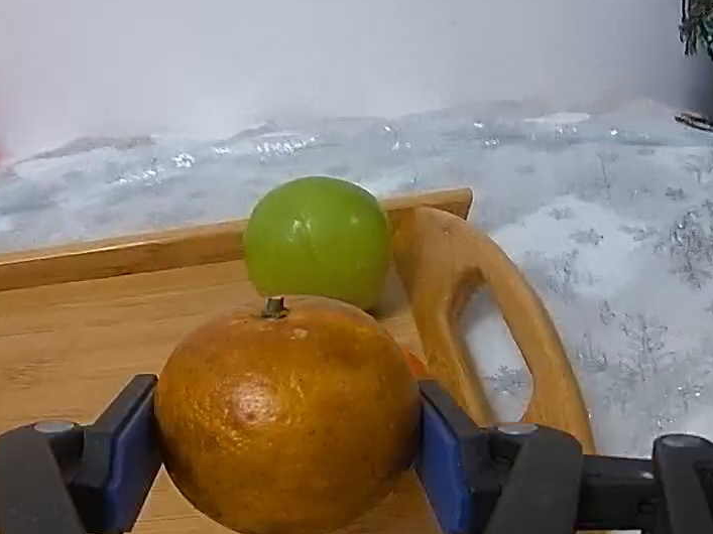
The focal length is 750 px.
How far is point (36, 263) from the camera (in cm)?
36.7
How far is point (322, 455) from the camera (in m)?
0.112
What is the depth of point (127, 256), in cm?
36.7
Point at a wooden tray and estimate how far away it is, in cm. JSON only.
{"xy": [35, 334], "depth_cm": 32.9}
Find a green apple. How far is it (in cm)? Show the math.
Location: (316, 238)
Edge pixels: (245, 229), (390, 248)
Span in pixels = sqrt((390 - 245)^2 + (248 - 229)^2) = 146 px
Actual span ≈ 5.7 cm
Depth = focal length * actual span / span in pixels = 750 * 5.7 / 146 = 29.3 cm
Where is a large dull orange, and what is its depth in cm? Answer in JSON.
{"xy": [287, 406], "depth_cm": 11.3}
